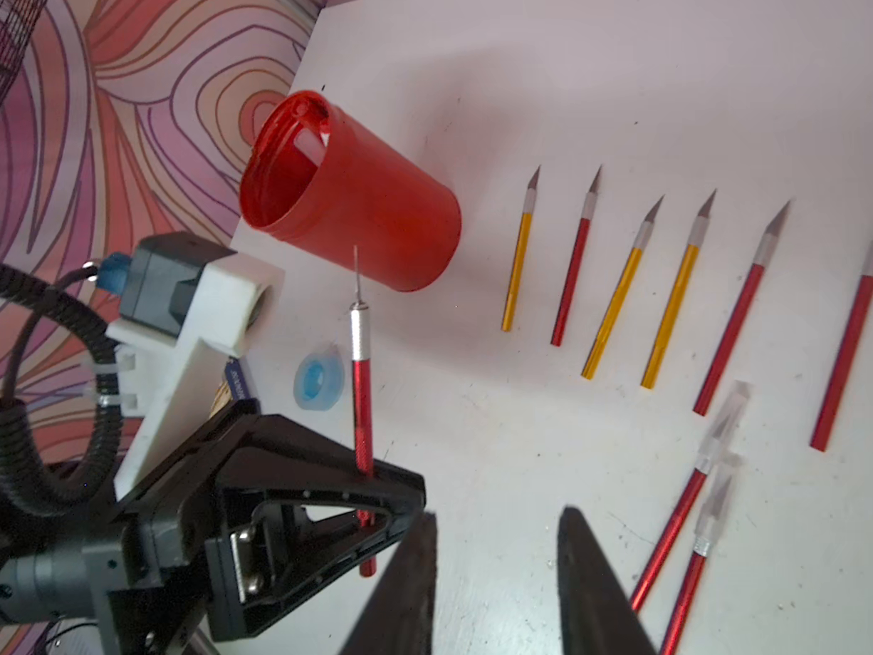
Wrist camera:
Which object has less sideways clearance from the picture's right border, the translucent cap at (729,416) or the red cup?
The translucent cap.

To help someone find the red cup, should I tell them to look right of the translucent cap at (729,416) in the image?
No.

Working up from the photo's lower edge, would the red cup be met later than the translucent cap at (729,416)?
Yes.

